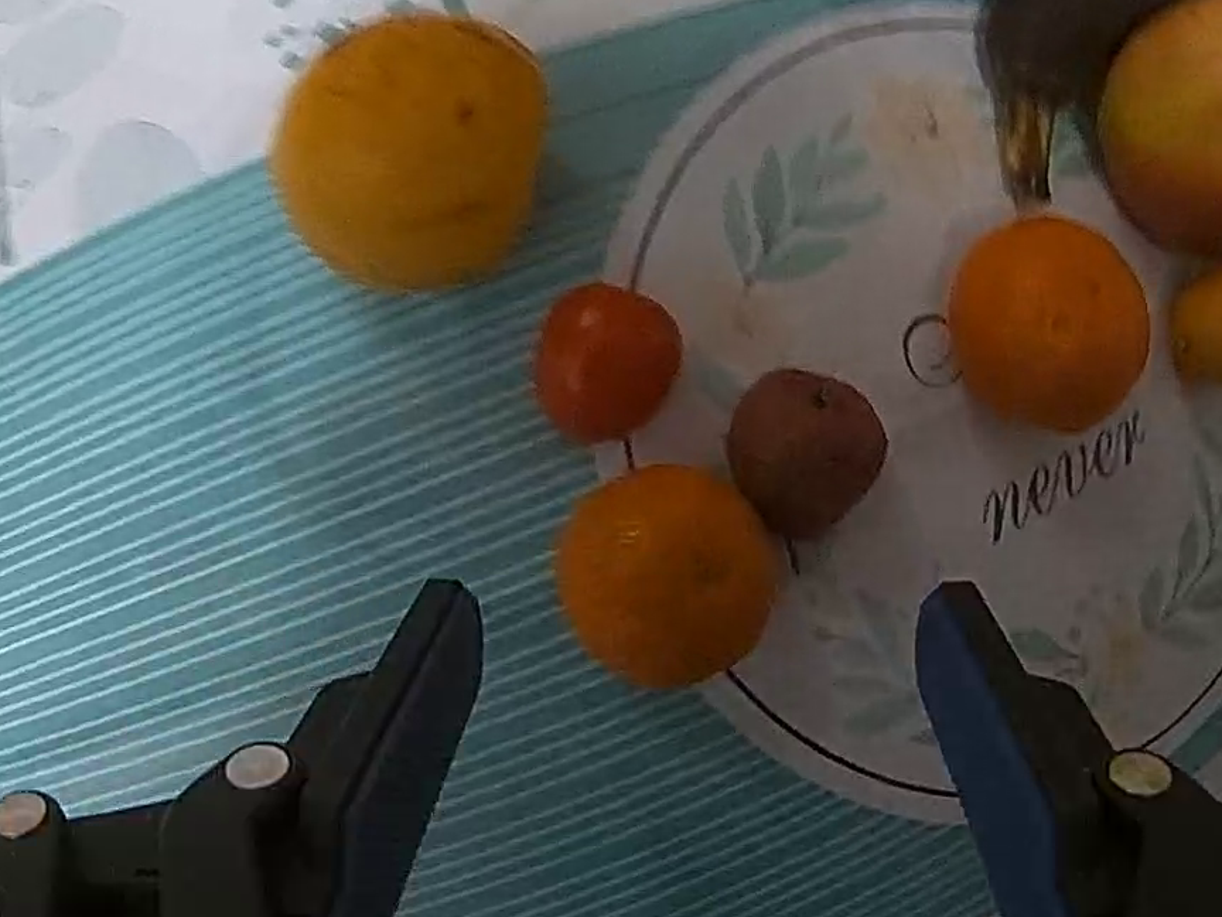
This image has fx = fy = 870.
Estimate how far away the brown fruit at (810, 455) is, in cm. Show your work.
Physical size ≈ 3.0 cm
Edge pixels: (748, 387), (855, 505)
Size in the image = √((855 − 748)² + (505 − 387)²) = 159 px
Depth = focal length × physical size ÷ size in the image = 870 × 3.0 ÷ 159 = 16.4 cm
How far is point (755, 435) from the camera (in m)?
0.16
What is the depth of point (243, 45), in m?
0.18
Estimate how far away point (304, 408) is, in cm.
16.9
